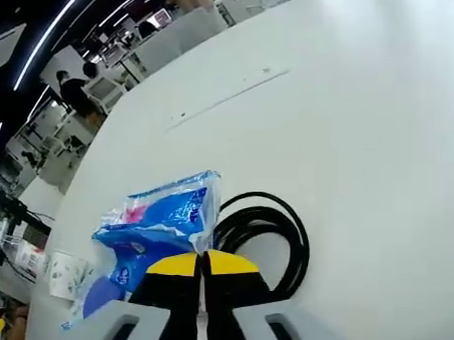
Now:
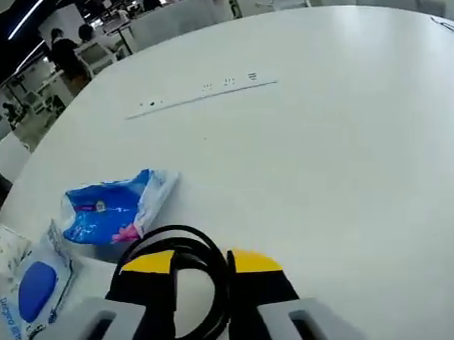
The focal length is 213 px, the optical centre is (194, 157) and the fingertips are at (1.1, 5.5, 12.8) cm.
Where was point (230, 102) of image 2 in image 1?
[251, 97]
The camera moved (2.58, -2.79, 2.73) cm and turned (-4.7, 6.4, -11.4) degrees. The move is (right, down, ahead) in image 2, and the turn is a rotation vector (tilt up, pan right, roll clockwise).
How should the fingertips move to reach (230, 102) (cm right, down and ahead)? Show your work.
Match in image 1: (251, 97)
Lens distortion: too large to triangulate
Depth by eye: about 31.4 cm
Right of the camera: about 5.4 cm
Down from the camera: about -8.5 cm
Offset = (right, down, depth) - fingertips = (5.4, -8.5, 31.4) - (1.1, 5.5, 12.8) = (4.3, -14.0, 18.6) cm
Between the fingers? no
